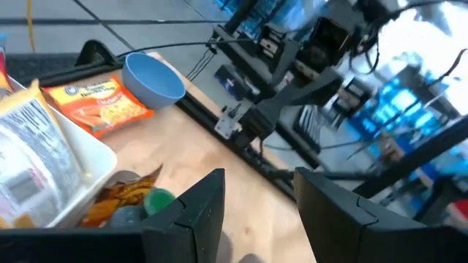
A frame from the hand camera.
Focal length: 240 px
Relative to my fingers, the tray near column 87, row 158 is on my left.
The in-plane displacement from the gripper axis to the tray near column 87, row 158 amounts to 21.2 cm left and 8.4 cm down.
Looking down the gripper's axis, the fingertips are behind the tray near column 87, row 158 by 19.0 cm.
